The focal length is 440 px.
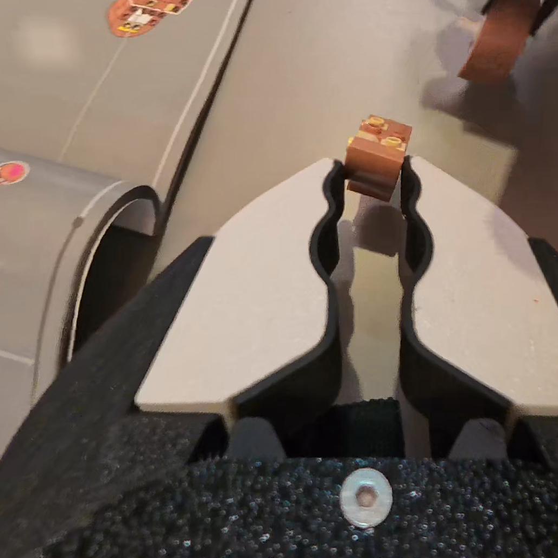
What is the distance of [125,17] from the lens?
20.7 cm

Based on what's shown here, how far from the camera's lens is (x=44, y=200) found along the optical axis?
0.163 metres

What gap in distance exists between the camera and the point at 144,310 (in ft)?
0.280

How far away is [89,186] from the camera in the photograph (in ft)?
0.545

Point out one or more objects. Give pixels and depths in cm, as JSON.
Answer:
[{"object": "brown studded brick", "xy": [376, 158], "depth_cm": 11.5}]

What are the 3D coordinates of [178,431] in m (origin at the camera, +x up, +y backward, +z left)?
(-0.019, -0.068, 0.012)

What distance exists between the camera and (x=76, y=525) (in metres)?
0.062

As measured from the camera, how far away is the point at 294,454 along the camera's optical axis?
170 mm

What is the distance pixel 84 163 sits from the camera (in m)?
0.198

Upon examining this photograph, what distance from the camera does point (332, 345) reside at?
0.248 feet

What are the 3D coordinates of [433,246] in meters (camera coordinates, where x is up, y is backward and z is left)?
(0.007, -0.087, -0.033)
